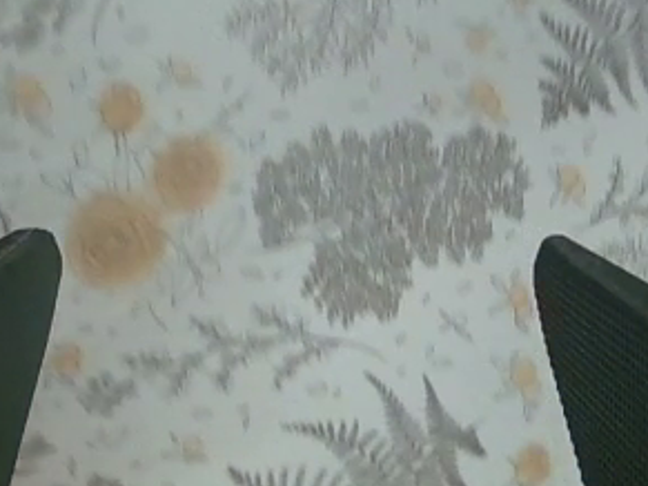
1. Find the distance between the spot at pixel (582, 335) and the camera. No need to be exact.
13cm.
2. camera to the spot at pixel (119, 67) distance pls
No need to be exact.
36cm.
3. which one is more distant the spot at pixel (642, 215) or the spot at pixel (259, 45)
The spot at pixel (642, 215).
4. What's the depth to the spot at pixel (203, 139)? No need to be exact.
37cm.
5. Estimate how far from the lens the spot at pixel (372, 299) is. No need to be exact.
40cm.
